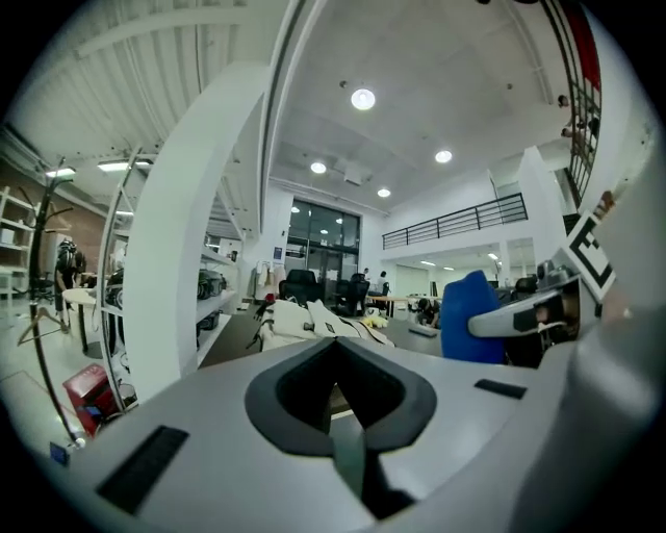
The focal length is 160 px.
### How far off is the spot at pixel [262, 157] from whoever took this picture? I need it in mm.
1901 mm

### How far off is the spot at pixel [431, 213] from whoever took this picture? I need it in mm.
5387 mm

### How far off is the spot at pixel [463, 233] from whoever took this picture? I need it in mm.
4167 mm

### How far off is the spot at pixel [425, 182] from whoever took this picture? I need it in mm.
5666 mm

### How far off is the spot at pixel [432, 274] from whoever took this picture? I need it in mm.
6889 mm

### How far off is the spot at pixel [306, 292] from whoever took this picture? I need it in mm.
1786 mm

